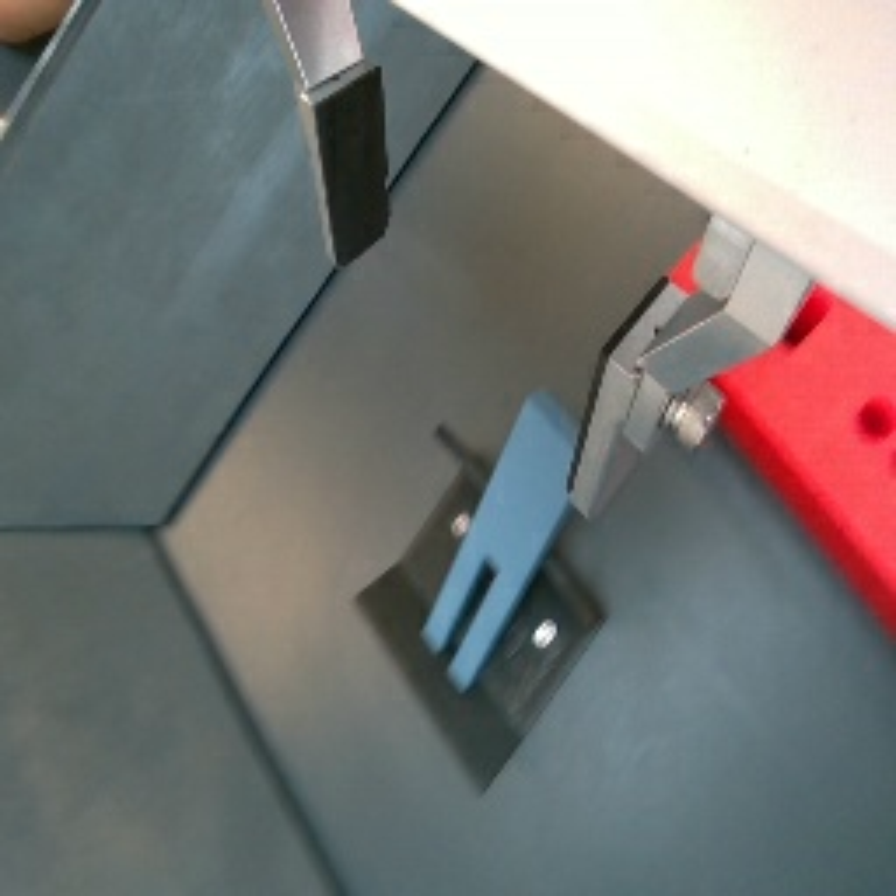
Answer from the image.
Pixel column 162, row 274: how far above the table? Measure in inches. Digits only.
2.7

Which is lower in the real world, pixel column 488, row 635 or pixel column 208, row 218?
pixel column 488, row 635

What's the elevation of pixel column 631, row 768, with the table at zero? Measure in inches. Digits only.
0.0

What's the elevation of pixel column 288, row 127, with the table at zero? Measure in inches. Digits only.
2.3

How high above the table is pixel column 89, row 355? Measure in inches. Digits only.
3.0

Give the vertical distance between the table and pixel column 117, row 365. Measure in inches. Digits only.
2.5

